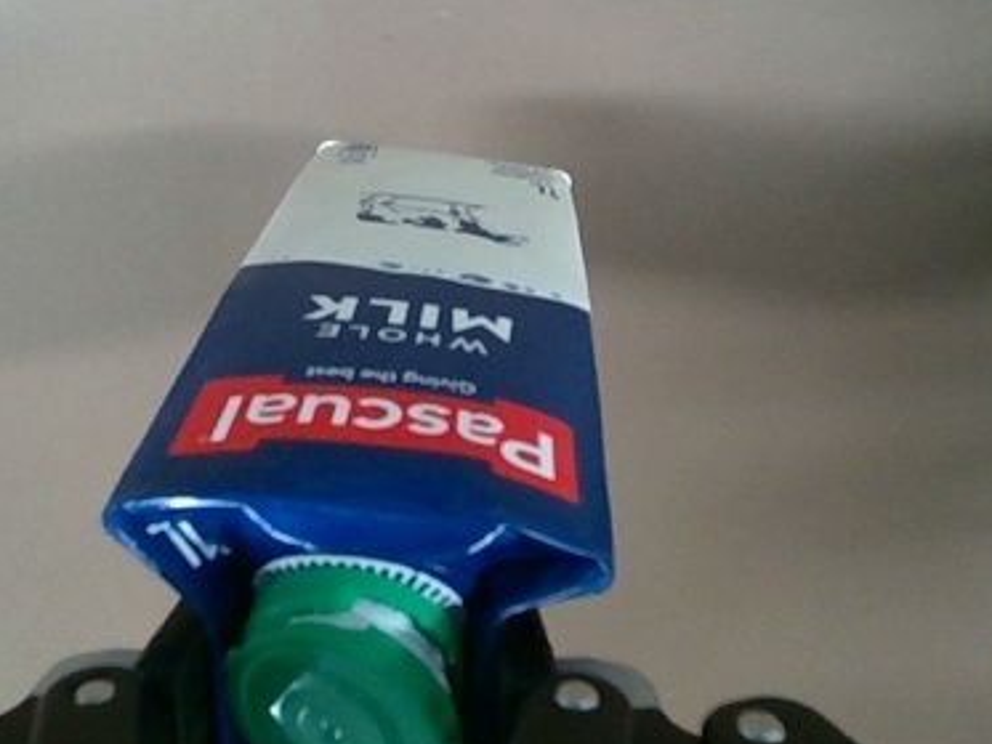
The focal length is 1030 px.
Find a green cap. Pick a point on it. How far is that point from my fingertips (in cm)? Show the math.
Where the fingertips would meet: at (363, 647), depth: about 16.4 cm
Green cap: at (352, 639), depth: about 12.7 cm
Ahead = object depth - fingertip depth = 12.7 - 16.4 = -3.7 cm
Right of the fingertips: about 0.1 cm
Down from the fingertips: about -1.5 cm
Straight-line distance = sqrt(ahead^2 + right^2 + down^2) = sqrt((-3.7)^2 + 0.1^2 + (-1.5)^2) = 4.0 cm
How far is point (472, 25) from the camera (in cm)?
43.3
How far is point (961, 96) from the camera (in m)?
0.43
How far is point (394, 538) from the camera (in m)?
0.13
